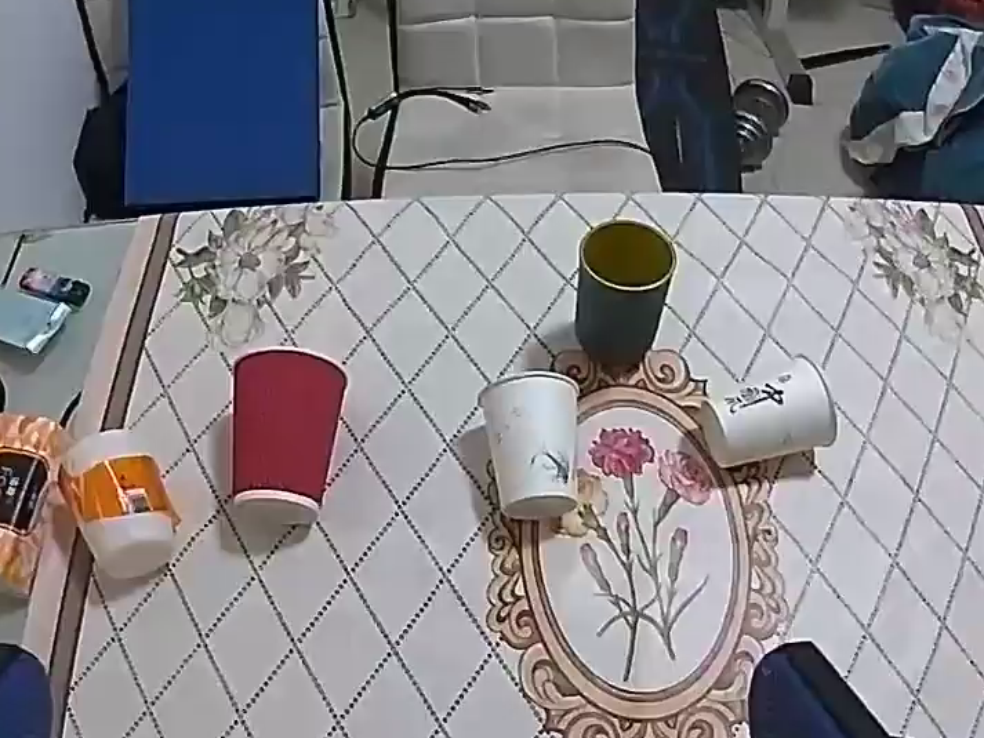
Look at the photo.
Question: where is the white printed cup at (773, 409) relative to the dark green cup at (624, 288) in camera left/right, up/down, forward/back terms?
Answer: 4.5in to the right / 3.5in down / 0.5in back

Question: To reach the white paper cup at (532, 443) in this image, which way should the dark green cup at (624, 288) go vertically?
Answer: Down

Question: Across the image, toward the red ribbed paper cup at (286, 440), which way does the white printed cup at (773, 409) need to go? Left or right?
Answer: Left

